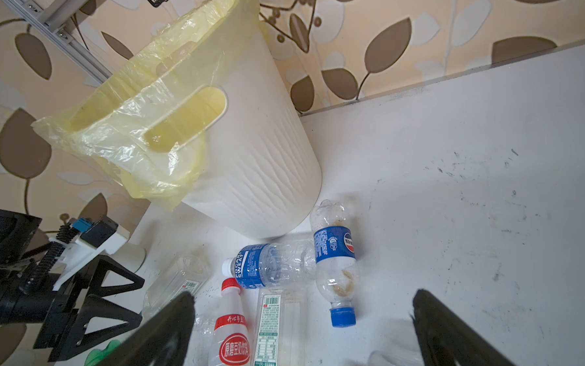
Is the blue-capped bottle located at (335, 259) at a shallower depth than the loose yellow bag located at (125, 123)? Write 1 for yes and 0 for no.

0

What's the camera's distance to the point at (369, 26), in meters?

0.421 meters

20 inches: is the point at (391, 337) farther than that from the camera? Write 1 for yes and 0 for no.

0

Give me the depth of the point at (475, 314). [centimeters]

24.2 centimeters

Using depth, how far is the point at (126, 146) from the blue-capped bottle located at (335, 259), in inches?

10.2 inches

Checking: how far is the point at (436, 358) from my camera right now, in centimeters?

8.0 centimeters

